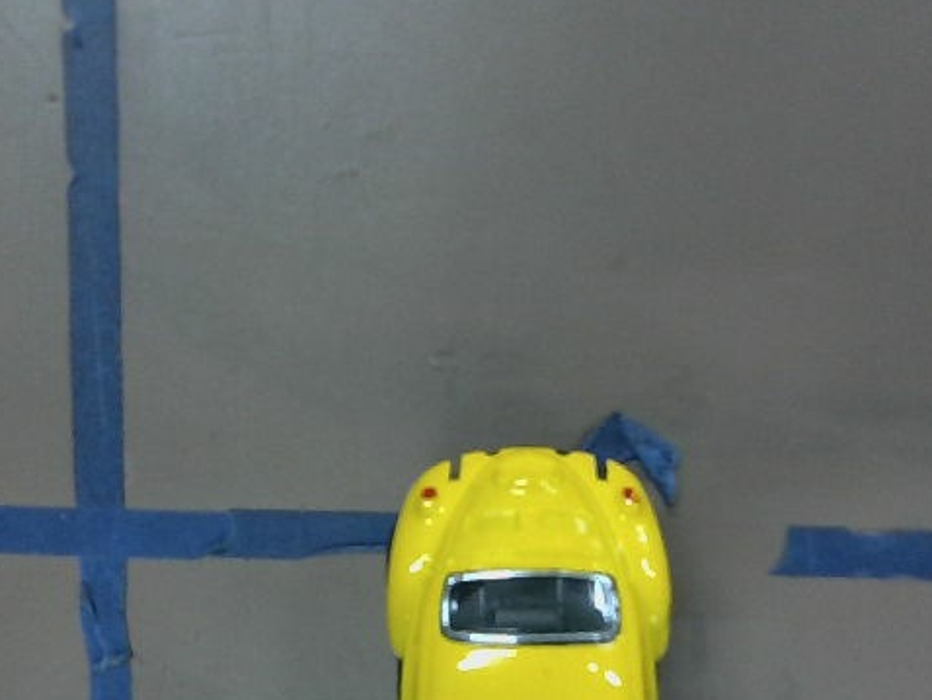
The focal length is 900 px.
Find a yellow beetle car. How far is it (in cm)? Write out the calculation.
Pixel: (527, 580)
Opposite edges: (400, 687), (656, 687)
Apparent size = 656 - 400 = 256 px
Physical size ~ 4.1 cm
Depth = focal length * physical size / apparent size = 900 * 4.1 / 256 = 14.4 cm
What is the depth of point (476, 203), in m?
0.171
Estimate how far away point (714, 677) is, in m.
0.182
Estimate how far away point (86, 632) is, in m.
0.186
